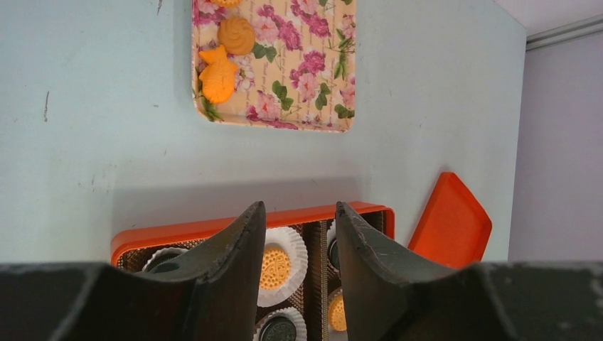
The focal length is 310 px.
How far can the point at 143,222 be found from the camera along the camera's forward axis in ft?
0.969

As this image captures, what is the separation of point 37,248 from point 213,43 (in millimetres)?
247

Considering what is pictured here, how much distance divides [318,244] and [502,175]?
1.776 ft

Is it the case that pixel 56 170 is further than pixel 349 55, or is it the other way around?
pixel 349 55

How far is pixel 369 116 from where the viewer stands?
453mm

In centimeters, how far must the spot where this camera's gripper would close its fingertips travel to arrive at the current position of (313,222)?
21.9

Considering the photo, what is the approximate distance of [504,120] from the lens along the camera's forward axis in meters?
0.679

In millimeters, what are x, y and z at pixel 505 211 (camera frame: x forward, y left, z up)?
(695, -464, -91)

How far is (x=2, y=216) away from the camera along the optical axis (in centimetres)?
24.1

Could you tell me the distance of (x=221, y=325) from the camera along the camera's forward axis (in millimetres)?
67

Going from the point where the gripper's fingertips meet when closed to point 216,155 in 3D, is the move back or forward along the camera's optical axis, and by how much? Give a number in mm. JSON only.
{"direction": "forward", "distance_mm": 183}

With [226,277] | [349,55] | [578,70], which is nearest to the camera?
[226,277]

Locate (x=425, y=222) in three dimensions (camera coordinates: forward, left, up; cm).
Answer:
(51.9, -20.9, -8.6)

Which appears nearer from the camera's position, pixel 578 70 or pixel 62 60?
pixel 62 60

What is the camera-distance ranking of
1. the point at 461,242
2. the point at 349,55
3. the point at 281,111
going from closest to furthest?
the point at 281,111 < the point at 349,55 < the point at 461,242

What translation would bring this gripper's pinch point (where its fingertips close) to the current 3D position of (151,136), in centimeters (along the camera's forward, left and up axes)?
(14.8, 14.6, 5.3)

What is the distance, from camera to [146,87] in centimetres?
29.3

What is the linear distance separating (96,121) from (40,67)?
0.056 m

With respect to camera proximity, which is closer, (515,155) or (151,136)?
(151,136)

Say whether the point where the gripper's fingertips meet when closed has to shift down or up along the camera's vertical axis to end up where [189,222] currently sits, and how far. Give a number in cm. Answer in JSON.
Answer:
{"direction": "down", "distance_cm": 3.5}

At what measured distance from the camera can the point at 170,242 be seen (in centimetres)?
25.8

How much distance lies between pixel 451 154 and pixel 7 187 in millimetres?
614

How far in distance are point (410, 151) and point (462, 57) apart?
0.237 meters

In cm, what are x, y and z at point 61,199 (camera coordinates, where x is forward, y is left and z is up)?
(26.0, 20.8, -2.4)

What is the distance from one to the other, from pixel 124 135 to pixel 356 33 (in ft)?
1.080

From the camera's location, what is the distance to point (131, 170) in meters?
0.289

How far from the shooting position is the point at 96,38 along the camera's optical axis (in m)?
0.271
